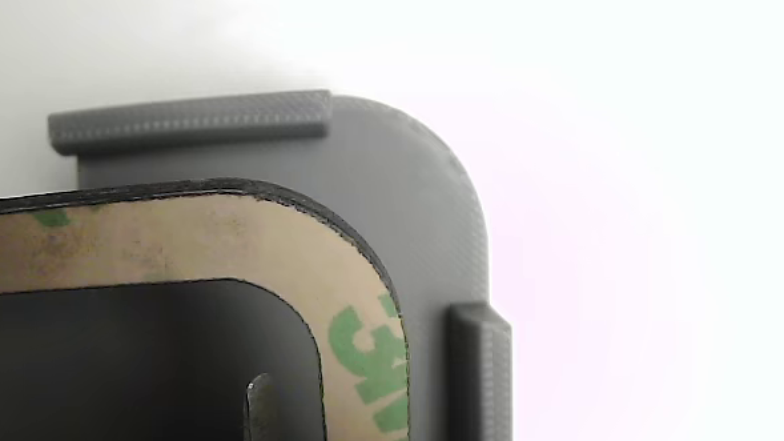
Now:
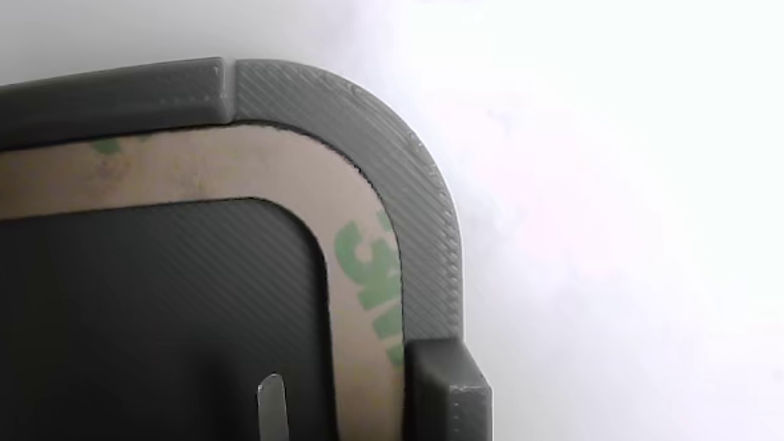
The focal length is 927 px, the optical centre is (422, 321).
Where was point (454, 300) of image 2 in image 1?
[482, 273]
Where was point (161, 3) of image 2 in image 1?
[250, 54]
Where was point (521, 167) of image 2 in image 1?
[530, 189]
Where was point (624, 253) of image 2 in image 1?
[612, 259]
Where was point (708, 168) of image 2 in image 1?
[679, 191]
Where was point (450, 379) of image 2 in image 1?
[481, 320]
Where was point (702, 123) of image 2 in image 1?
[673, 155]
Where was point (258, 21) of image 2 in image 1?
[327, 72]
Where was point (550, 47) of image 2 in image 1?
[552, 95]
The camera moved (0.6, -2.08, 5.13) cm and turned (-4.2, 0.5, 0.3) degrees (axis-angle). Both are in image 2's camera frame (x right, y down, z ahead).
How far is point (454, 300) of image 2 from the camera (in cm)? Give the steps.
Same point in image 1: (482, 273)
Lens distortion: small
Without the rotation = (482, 273) rotated by (4.2, -0.5, -0.3) degrees = (474, 204)
Disparity in y = 204 - 300 = -96 px
Pixels from centre = 204 - 321 = -117 px
Depth = (focal length · move down - pixels from centre · move ahead) / disparity = (927 · (-2.08) - (-117) · 5.13) / (-96) = (-1928.16 - (-600.21)) / (-96) = -1327.95 / (-96) = 13.8 cm
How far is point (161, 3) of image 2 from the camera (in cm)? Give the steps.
Same point in image 1: (250, 54)
Lens distortion: too large to triangulate
Depth ≈ 16.9 cm
